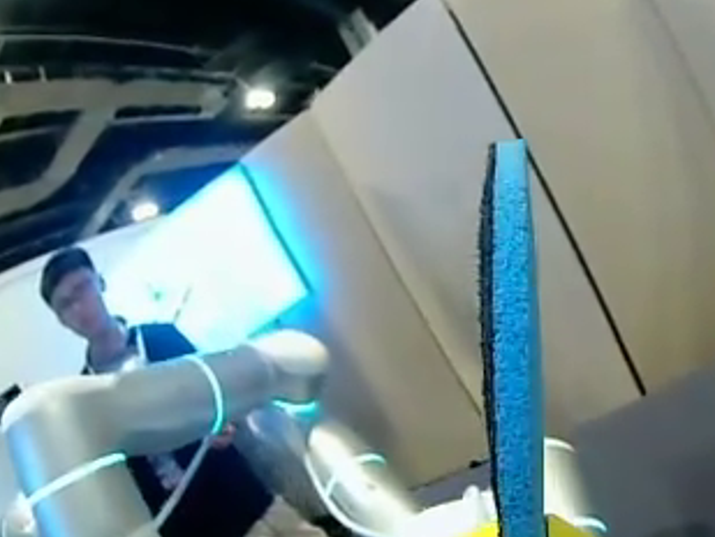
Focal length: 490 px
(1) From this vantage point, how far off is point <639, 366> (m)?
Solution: Roughly 1.45 m.
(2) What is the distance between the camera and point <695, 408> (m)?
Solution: Close to 0.62 m.
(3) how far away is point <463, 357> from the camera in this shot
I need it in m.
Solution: Close to 2.00 m.
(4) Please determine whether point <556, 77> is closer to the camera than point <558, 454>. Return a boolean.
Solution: false
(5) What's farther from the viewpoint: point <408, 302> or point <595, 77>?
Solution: Point <408, 302> is farther.
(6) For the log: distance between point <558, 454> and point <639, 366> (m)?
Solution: 1.27 m or so.
